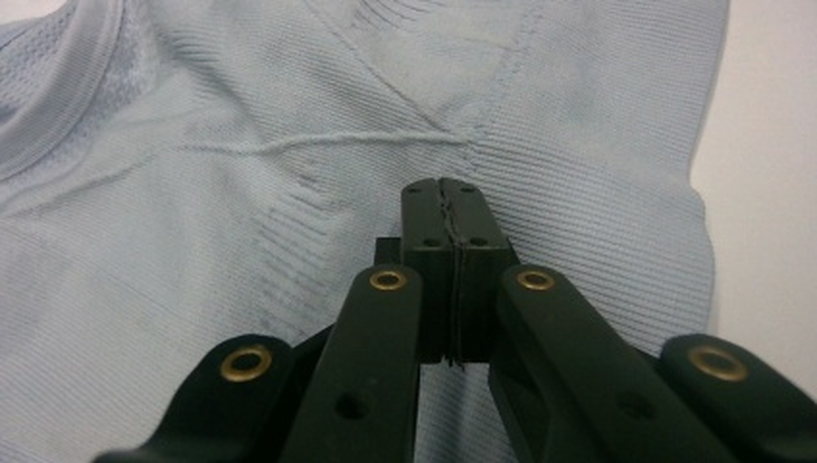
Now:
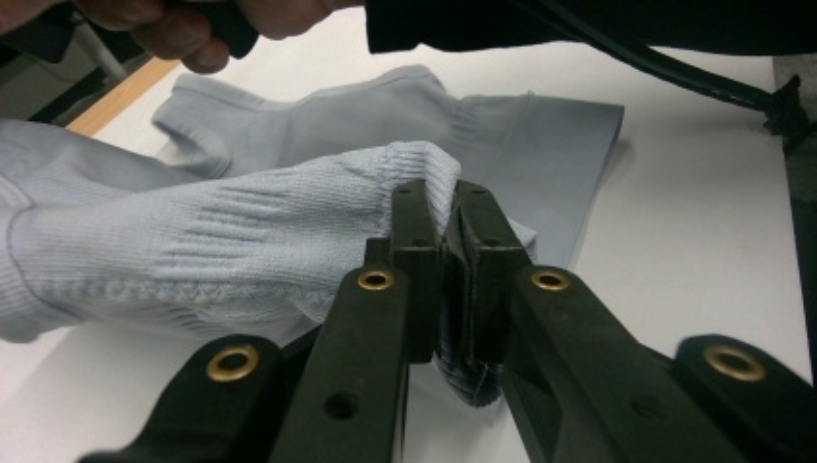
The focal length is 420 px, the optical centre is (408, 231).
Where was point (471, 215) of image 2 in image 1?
on the gripper
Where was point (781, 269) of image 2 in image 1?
out of view
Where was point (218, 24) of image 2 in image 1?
out of view
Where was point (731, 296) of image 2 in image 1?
out of view
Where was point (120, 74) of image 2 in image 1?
out of view
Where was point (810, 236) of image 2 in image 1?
out of view
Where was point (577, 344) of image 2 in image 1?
on the gripper
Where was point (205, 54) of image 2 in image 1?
out of view
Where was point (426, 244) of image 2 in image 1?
on the gripper
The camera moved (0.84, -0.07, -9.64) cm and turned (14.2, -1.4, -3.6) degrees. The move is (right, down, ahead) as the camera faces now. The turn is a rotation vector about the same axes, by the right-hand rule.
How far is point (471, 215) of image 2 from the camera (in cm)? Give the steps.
Same point in image 1: it moves with the camera, so can't triangulate
Depth ≈ 9.6 cm
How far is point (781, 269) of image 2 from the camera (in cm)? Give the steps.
Same point in image 1: out of view, so can't triangulate
Depth ≈ 18.3 cm
